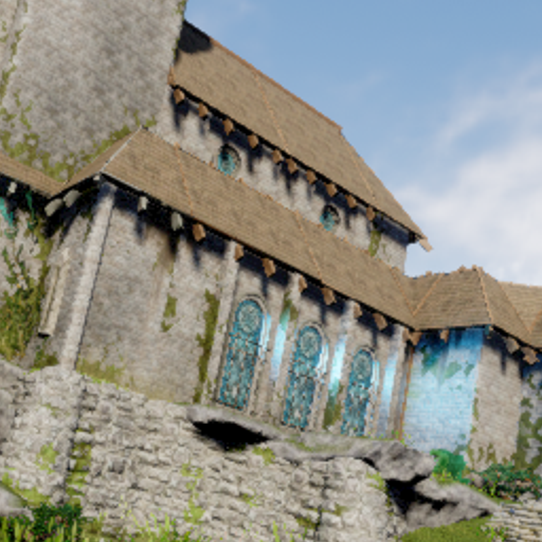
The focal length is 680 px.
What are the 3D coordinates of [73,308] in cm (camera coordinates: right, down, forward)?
(-561, 102, 1860)

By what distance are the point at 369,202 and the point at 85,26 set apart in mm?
14957

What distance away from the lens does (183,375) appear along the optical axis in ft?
68.8

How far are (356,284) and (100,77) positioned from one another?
12.2 m

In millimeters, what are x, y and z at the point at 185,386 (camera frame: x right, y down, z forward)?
(-2711, 3626, 20980)

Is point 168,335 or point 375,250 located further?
point 375,250

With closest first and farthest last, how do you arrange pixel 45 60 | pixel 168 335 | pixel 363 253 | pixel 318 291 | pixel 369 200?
pixel 168 335 → pixel 45 60 → pixel 318 291 → pixel 363 253 → pixel 369 200

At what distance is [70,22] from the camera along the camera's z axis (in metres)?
23.4

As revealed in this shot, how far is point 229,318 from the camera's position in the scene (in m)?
22.6

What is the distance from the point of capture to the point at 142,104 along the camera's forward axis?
2513 cm

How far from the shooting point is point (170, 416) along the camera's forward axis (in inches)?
769

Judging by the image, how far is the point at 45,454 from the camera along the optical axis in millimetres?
15979

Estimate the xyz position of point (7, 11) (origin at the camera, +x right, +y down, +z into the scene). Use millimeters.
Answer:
(-8981, -8771, 22902)

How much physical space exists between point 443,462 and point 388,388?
351 cm

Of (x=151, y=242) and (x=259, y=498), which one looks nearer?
(x=259, y=498)

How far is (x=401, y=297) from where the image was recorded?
30.1 meters

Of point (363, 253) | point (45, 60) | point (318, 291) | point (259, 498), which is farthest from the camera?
point (363, 253)

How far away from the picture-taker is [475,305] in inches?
1112

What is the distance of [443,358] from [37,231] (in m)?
16.2

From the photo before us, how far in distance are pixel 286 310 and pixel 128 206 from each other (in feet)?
22.8

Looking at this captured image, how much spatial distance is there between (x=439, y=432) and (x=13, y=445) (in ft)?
54.7

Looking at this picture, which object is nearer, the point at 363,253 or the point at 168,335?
the point at 168,335

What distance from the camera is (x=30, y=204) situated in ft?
69.1
